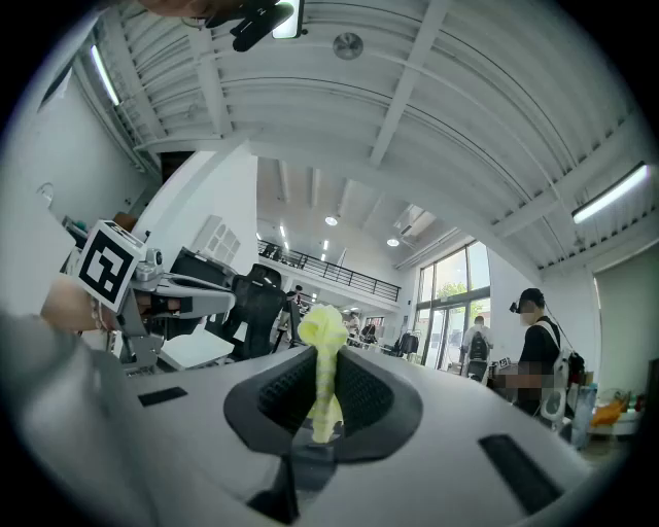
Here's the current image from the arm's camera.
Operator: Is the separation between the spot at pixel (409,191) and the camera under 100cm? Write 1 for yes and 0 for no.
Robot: 0
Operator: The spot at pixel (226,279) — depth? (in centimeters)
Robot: About 127cm.
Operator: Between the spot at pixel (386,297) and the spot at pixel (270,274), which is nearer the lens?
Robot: The spot at pixel (270,274) is nearer.
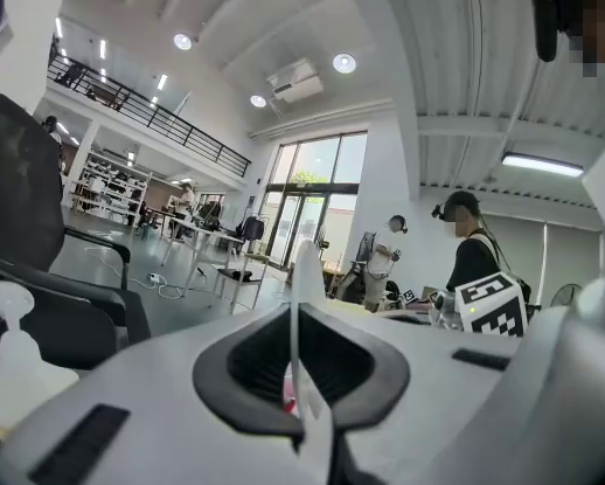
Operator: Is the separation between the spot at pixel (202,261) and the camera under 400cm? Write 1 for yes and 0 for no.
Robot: 1
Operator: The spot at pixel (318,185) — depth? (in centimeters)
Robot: About 506cm.
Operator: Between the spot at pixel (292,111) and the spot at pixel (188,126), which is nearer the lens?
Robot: The spot at pixel (188,126) is nearer.
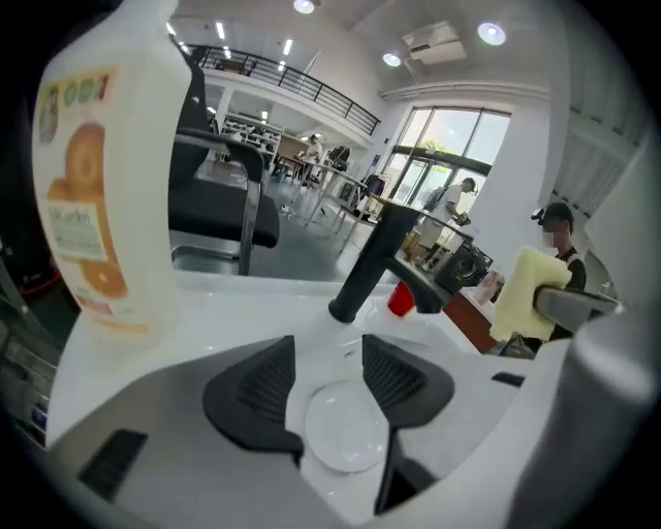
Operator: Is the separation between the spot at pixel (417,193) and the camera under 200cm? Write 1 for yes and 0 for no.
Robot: 0
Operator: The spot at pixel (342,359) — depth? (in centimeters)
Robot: About 22cm.
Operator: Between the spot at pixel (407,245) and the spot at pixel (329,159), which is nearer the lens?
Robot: The spot at pixel (329,159) is nearer.
